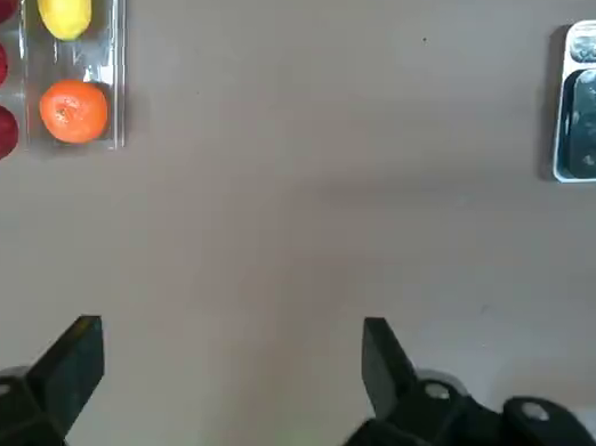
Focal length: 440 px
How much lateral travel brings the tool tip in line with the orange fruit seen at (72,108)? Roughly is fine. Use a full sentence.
The side offset from the fingertips to the orange fruit seen at (72,108) works out to 8 inches left.

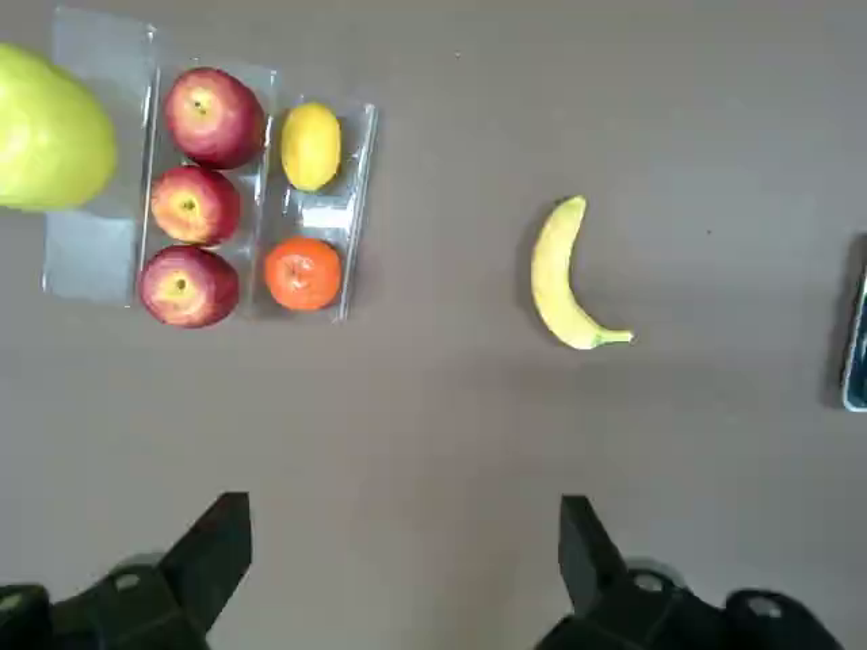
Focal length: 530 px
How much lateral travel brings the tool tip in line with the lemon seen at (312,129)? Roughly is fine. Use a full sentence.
The side offset from the fingertips to the lemon seen at (312,129) works out to 4 inches left.

